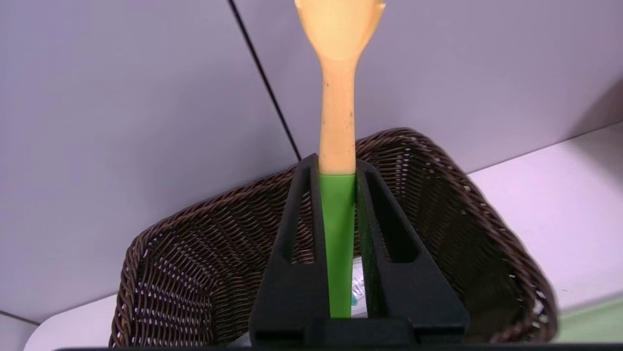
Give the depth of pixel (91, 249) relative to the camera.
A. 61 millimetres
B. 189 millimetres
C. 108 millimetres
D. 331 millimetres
D
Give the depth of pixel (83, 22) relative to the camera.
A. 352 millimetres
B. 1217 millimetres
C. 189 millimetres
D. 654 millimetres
C
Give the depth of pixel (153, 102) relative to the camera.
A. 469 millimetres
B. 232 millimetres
B
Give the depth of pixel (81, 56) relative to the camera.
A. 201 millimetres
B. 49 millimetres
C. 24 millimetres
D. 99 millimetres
A
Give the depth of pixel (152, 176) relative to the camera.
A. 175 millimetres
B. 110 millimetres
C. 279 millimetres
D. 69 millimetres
C
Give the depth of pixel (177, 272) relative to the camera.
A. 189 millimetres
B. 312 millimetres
B
